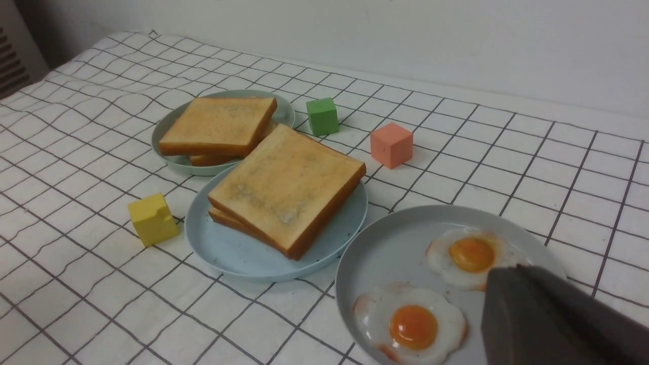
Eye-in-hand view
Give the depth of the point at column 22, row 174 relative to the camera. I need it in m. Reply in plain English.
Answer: Relative to the camera, the point at column 22, row 174 sits at a depth of 0.606 meters.
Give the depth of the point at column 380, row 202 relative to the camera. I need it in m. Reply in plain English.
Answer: Relative to the camera, the point at column 380, row 202 sits at a depth of 0.490 meters.
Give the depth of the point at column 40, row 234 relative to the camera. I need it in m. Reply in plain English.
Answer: Relative to the camera, the point at column 40, row 234 sits at a depth of 0.508 meters.
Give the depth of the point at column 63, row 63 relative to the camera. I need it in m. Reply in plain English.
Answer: Relative to the camera, the point at column 63, row 63 sits at a depth of 1.234 meters.
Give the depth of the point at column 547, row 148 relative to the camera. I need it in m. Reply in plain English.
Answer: Relative to the camera, the point at column 547, row 148 sits at a depth of 0.532 meters.
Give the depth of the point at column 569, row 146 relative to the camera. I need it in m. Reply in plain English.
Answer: Relative to the camera, the point at column 569, row 146 sits at a depth of 0.529 meters.
